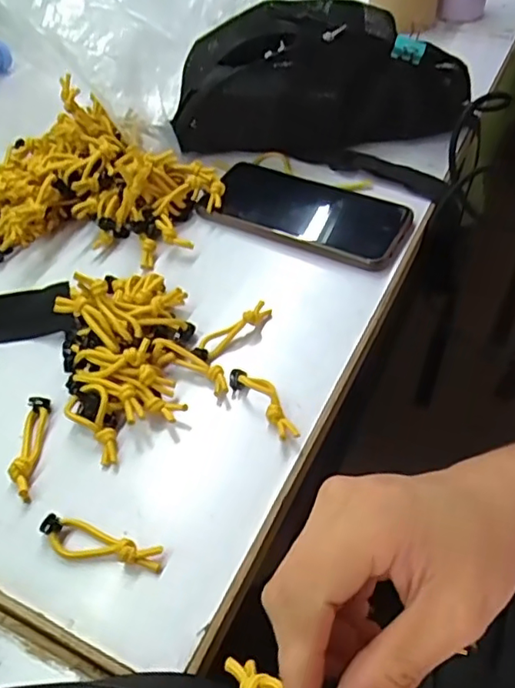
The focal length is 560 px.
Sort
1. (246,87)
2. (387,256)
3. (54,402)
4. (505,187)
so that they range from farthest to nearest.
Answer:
1. (505,187)
2. (246,87)
3. (387,256)
4. (54,402)

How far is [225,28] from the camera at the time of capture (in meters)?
0.501

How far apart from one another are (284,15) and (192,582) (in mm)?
441

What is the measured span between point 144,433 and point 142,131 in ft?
0.976

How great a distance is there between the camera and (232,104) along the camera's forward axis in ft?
1.657

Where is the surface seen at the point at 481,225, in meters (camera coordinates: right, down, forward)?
(0.417, -0.218, 1.034)

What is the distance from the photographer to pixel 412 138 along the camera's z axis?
517 millimetres

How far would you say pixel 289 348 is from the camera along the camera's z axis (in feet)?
1.240

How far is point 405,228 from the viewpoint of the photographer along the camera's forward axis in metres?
0.431

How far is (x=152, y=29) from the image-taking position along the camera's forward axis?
524mm

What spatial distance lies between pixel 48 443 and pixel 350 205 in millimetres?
287

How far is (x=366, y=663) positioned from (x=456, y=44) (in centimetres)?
72.6

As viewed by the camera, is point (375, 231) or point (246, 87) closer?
point (375, 231)

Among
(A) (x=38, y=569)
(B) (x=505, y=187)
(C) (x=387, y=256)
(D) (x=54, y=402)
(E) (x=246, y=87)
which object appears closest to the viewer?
(A) (x=38, y=569)

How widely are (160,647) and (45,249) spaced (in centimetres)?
31.0

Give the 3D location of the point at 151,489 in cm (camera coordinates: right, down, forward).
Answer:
(-5.7, 7.9, 30.8)

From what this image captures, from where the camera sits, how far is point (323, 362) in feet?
1.211

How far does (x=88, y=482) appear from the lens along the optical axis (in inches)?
12.21

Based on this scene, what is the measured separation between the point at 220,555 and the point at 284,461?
0.202 ft

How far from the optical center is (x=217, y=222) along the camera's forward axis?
0.453 meters

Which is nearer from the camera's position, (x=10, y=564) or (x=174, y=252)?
(x=10, y=564)

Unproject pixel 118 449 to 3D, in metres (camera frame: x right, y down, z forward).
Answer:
(-0.079, 0.060, 0.324)

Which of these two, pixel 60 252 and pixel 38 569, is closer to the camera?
pixel 38 569
